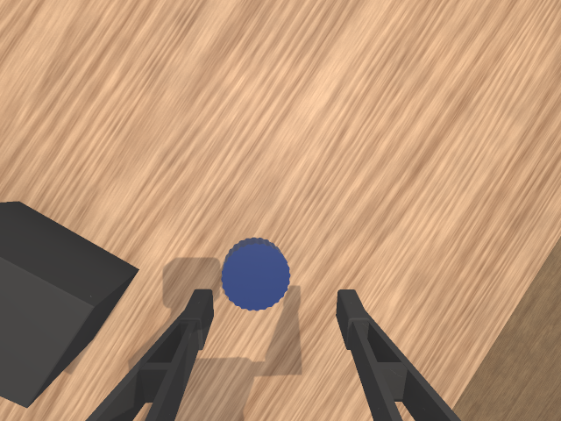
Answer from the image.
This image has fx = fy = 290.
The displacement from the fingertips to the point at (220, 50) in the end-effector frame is 47 mm to the left, 159 mm up and 137 mm forward.
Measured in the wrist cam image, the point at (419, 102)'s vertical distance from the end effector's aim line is 118 mm up.
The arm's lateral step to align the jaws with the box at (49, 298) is 134 mm to the left.
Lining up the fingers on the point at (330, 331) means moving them 54 mm to the right and 100 mm down.
